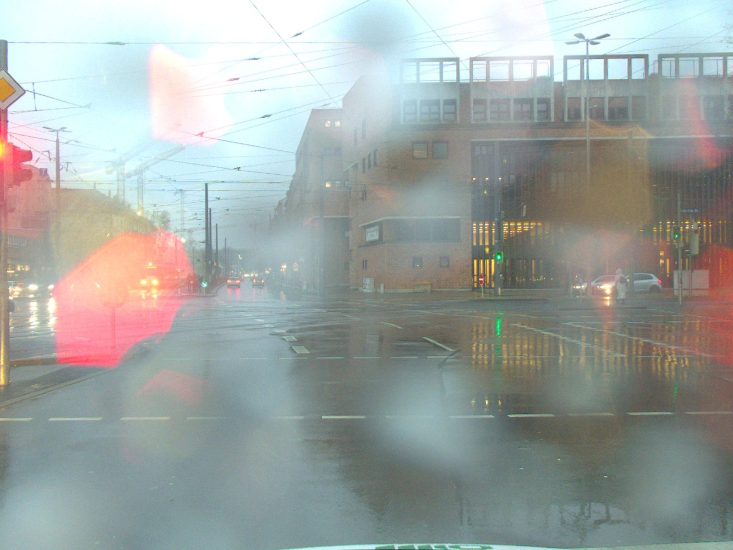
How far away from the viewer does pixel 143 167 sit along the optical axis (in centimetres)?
1118

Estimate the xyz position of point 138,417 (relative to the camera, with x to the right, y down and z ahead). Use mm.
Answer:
(-2384, 1422, 7842)

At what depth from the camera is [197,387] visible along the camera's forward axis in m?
10.2

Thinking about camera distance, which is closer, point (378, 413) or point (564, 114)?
point (378, 413)

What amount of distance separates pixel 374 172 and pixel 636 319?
35709mm

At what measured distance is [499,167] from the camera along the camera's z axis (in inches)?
2300

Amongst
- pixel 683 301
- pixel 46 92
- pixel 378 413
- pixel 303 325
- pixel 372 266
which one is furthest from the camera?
pixel 303 325

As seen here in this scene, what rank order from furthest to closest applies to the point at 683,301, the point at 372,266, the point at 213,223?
the point at 372,266, the point at 213,223, the point at 683,301

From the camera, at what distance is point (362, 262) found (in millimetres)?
76891

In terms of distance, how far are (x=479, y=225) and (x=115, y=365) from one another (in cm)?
5586

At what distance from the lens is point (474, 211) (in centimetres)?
6676

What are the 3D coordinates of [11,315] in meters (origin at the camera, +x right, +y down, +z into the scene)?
(-26.60, 2.89, 56.57)

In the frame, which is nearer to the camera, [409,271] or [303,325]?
[409,271]

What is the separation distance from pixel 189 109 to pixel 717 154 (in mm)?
42635

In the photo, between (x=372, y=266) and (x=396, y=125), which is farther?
(x=372, y=266)

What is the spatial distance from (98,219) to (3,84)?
2.14 m

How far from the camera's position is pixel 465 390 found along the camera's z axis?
9868 mm

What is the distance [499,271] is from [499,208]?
4772 mm

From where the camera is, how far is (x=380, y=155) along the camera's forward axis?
6887cm

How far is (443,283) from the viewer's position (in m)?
66.4

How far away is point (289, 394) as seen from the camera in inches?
369

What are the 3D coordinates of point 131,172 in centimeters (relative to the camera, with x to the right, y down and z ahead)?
(-347, -145, 1111)

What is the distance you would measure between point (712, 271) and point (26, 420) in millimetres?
42709
